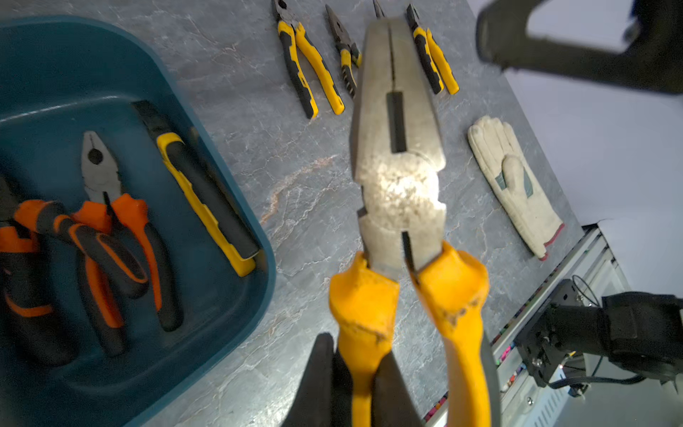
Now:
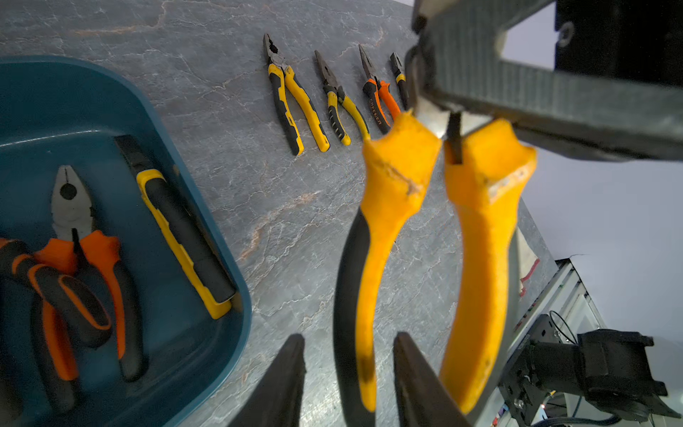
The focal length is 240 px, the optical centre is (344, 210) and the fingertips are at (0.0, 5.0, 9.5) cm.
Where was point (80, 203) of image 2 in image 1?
[107, 167]
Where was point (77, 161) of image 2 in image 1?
[100, 127]
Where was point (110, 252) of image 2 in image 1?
[139, 214]
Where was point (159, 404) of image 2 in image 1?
[196, 350]
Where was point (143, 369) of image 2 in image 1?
[179, 320]
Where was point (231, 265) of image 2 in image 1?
[254, 224]
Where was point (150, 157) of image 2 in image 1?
[168, 121]
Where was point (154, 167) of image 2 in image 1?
[173, 131]
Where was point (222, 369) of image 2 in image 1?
[249, 321]
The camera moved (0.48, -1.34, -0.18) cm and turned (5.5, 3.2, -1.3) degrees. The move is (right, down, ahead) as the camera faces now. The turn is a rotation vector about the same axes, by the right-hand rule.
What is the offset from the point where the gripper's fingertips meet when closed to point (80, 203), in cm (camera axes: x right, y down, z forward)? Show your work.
Same point in image 1: (107, 167)
Lens distortion: small, but non-square pixels can throw off triangulation
Estimated depth ≈ 18.7 cm
Right of the camera = (x - centre x) × depth / focal length = (80 - 344) × 18.7 / 240 = -20.6 cm
Down from the camera = (y - centre y) × depth / focal length = (203 - 210) × 18.7 / 240 = -0.5 cm
Offset = (right, down, depth) - fingertips = (-20.6, -0.5, 18.7) - (0.0, 5.0, 9.5) = (-20.6, -5.5, 9.2) cm
If I closed now, would that point be between the fingertips? no
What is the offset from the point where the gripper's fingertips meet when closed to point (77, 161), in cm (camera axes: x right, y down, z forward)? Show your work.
Same point in image 1: (100, 127)
Lens distortion: small, but non-square pixels can throw off triangulation
Estimated depth ≈ 20.4 cm
Right of the camera ≈ -22.8 cm
Down from the camera ≈ -3.9 cm
Offset = (right, down, depth) - fingertips = (-22.8, -3.9, 20.4) - (0.0, 5.0, 9.5) = (-22.8, -8.9, 10.9) cm
If I closed now, would that point be between the fingertips? no
